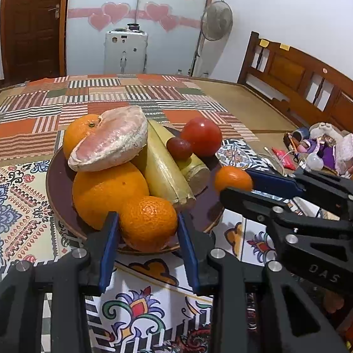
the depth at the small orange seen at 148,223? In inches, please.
4.1 inches.

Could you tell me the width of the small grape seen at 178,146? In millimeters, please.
21 millimeters.

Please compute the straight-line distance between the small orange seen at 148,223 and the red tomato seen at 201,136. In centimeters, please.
13.5 centimeters.

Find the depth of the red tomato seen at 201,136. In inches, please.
8.2 inches.

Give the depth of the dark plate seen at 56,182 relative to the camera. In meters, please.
0.180 meters.

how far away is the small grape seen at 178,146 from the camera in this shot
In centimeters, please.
18.6 centimeters.

